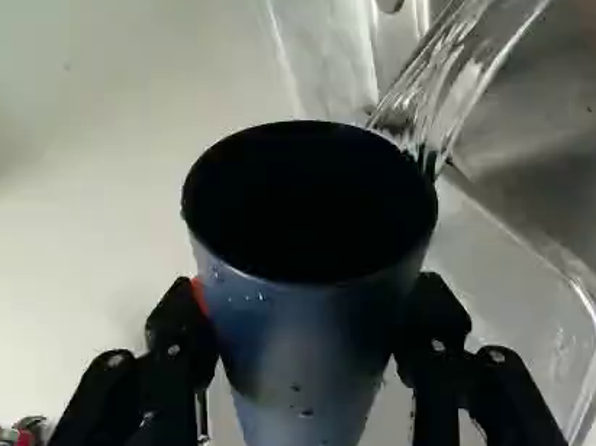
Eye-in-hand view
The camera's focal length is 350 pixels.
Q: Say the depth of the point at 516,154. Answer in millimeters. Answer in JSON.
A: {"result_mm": 277}
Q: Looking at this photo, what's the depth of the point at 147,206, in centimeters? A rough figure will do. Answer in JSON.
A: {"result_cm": 45}
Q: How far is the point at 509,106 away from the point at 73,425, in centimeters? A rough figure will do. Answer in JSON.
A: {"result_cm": 33}
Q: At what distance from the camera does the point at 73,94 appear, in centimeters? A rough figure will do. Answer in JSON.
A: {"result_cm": 36}
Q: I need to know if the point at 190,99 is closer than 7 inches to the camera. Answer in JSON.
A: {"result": false}
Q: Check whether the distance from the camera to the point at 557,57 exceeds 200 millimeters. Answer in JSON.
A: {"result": true}
